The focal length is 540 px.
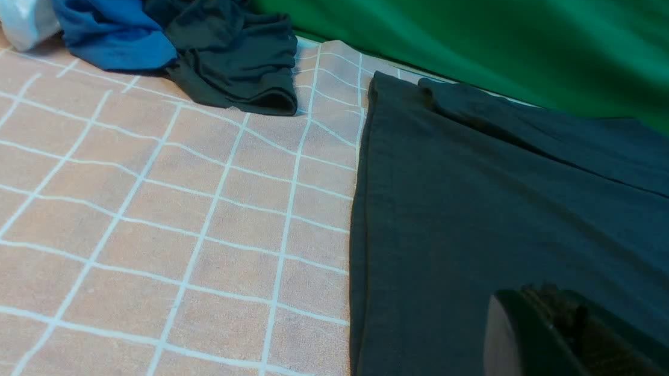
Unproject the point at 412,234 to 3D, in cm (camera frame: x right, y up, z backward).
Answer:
(5.3, -3.1, -36.6)

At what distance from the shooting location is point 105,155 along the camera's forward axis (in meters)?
0.342

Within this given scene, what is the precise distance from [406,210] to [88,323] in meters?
0.221

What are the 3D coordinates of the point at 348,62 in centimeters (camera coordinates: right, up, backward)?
(1.5, 13.5, -58.5)

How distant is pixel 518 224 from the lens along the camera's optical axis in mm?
416

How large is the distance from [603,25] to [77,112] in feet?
1.788

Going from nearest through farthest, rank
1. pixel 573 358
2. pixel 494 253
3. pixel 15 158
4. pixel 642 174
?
pixel 573 358 < pixel 15 158 < pixel 494 253 < pixel 642 174

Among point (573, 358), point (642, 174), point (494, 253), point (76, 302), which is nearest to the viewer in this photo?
point (573, 358)

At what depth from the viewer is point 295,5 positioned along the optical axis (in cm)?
61.4

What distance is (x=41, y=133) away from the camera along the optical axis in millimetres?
339

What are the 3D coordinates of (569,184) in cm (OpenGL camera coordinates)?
(21.3, 0.3, -49.8)

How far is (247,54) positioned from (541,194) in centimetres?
28.3

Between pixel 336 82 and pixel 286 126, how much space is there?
0.122m

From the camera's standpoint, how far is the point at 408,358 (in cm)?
28.0

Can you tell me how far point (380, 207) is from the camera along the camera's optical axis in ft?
1.257

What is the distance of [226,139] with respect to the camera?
39.5 centimetres

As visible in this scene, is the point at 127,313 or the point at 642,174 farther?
the point at 642,174

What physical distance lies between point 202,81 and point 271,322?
23.2cm

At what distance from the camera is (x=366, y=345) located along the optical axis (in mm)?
280

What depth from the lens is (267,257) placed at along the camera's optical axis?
0.313 meters

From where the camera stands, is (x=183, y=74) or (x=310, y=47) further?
(x=310, y=47)

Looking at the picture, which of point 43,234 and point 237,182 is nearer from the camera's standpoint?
point 43,234

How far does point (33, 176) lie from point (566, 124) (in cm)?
53.5
